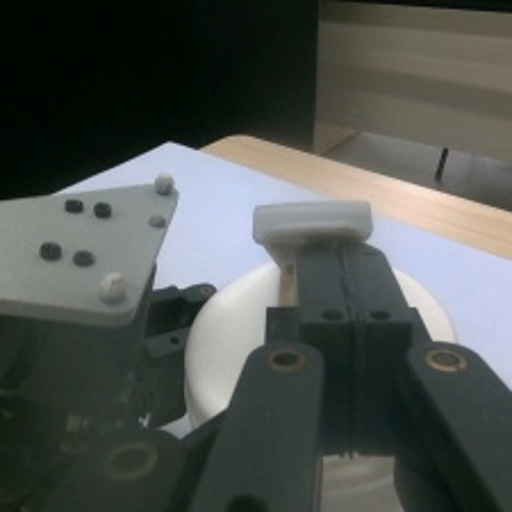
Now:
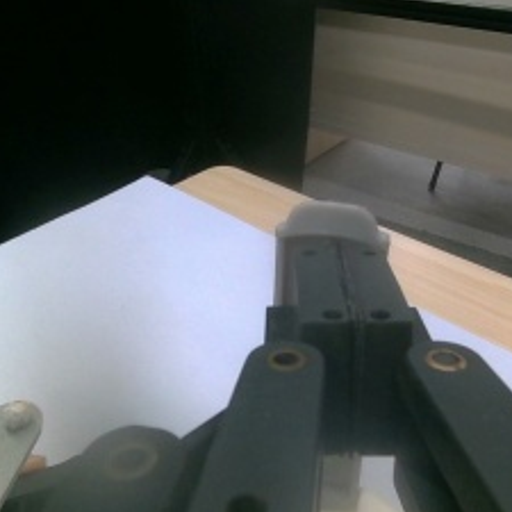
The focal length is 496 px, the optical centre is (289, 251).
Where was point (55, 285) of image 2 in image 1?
hidden
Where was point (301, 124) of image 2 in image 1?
[308, 115]
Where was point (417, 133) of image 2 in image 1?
[421, 121]
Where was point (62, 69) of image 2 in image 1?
[82, 64]
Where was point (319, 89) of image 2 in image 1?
[324, 84]
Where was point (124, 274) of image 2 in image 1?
hidden
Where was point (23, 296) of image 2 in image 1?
hidden
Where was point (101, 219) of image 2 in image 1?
[135, 178]
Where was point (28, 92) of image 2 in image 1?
[52, 86]
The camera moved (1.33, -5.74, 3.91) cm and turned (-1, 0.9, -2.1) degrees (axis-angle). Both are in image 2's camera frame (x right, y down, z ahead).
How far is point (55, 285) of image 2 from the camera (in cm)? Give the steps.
Match in image 1: hidden, so can't triangulate
Estimated depth ≈ 37.5 cm
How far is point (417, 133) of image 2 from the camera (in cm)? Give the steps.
Match in image 1: (421, 121)
Lens distortion: small
With the camera's turn undone = (421, 121) rotated by (1, -0.9, 2.1) degrees = (418, 117)
Shift in y = 117 - 133 = -16 px
Pixels from centre = 117 - 251 = -134 px
Depth = (focal length · move down - pixels from centre · move ahead) / shift = (496 · (-5.74) - (-134) · 3.91) / (-16) = (-2847.04 - (-523.94)) / (-16) = -2323.1 / (-16) = 145.2 cm
